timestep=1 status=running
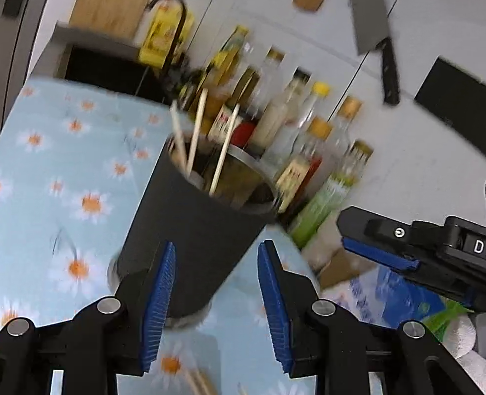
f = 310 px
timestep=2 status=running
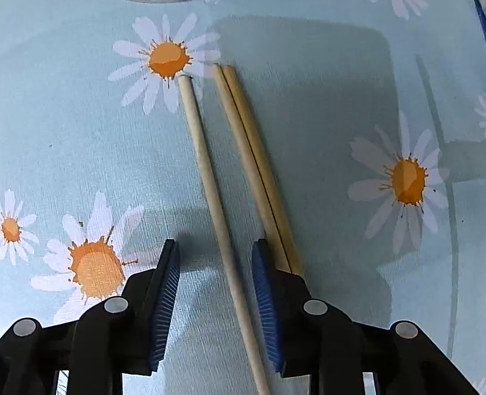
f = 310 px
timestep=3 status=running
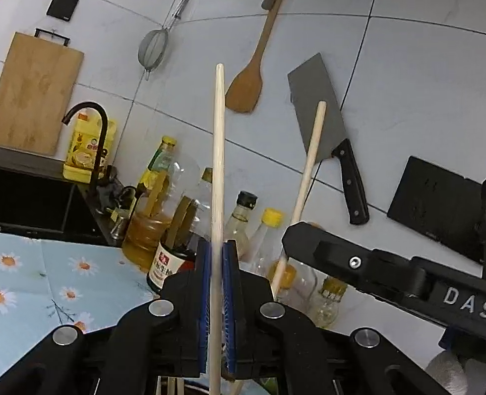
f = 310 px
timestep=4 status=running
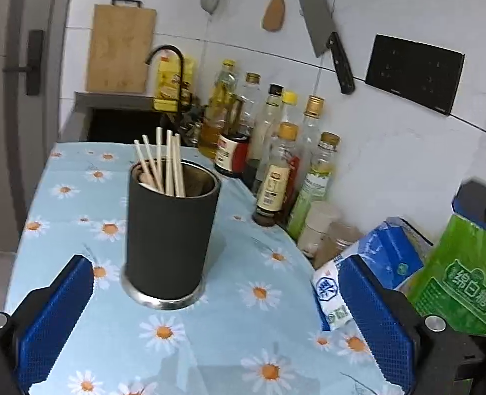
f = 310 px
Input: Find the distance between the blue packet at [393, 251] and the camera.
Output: about 0.389 m
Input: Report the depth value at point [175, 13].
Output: about 1.080 m
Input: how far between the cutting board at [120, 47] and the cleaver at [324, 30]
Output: about 0.878 m
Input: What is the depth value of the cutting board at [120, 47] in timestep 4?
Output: about 1.053 m
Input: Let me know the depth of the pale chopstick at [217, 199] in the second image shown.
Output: about 0.132 m
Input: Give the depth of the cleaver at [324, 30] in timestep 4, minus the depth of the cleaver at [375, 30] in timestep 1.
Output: 0.071 m
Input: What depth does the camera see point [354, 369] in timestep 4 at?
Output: about 0.337 m
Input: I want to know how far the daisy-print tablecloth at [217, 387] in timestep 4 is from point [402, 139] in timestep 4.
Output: about 0.419 m
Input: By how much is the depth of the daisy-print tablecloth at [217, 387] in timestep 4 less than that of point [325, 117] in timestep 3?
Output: 0.177 m
